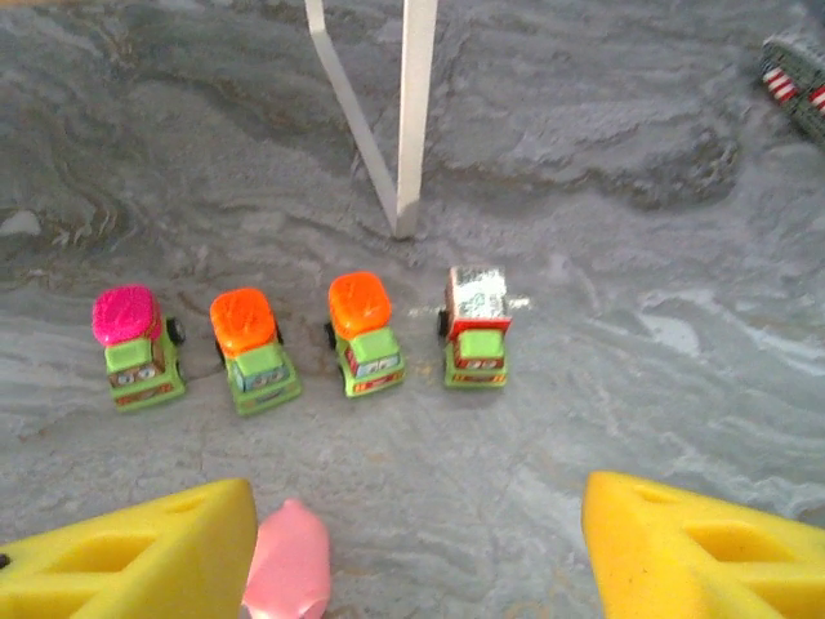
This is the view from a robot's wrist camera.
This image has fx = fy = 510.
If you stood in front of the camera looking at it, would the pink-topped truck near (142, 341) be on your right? yes
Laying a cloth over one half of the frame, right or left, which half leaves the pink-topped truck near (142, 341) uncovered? right
